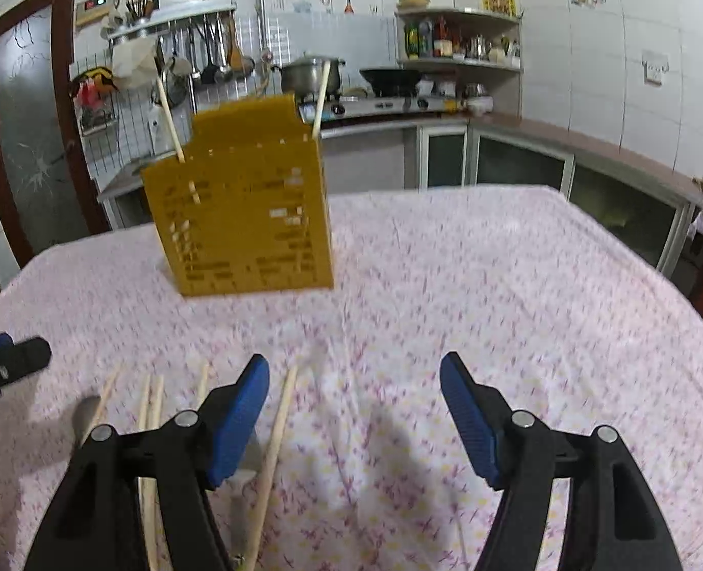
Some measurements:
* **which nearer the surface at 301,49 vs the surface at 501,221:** the surface at 501,221
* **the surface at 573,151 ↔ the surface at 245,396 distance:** 126 centimeters
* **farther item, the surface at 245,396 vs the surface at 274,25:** the surface at 274,25
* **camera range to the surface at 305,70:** 98 centimeters
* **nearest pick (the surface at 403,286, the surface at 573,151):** the surface at 403,286
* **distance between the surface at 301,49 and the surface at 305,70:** 44 centimeters
